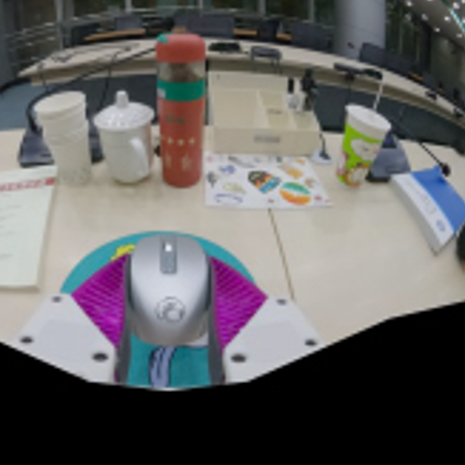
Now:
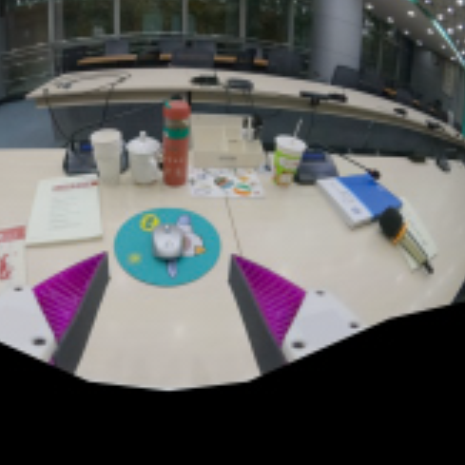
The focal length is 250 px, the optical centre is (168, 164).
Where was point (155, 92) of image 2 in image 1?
hidden
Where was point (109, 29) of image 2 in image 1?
[122, 7]
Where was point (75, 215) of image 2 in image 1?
[8, 238]
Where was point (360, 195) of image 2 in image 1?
[439, 201]
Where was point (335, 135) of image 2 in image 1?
hidden
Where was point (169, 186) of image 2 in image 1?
[172, 187]
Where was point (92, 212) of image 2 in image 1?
[32, 235]
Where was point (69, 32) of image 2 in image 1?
[80, 12]
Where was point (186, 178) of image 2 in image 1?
[202, 172]
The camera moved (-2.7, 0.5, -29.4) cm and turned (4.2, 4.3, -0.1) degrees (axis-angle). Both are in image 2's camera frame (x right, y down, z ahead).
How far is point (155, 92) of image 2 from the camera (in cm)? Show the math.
In image 1: hidden, so can't triangulate
Depth ≈ 175.3 cm
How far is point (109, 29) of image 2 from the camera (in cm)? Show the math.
In image 1: (122, 7)
Lens distortion: too large to triangulate
Depth ≈ 447.8 cm
